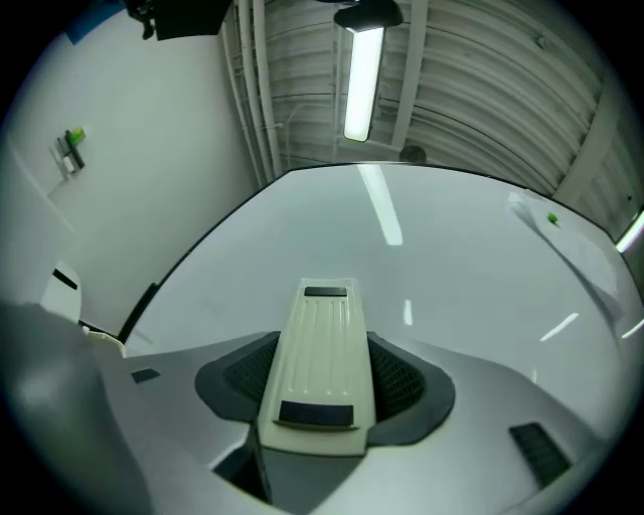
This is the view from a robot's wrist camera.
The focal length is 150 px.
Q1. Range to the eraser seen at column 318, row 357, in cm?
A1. 7.5 cm.

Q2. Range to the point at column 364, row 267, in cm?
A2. 15.8 cm.

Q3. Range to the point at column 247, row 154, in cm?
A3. 160.1 cm.

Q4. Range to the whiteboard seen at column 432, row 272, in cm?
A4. 13.4 cm.

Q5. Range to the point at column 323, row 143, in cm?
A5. 145.7 cm.

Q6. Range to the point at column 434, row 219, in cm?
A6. 18.3 cm.

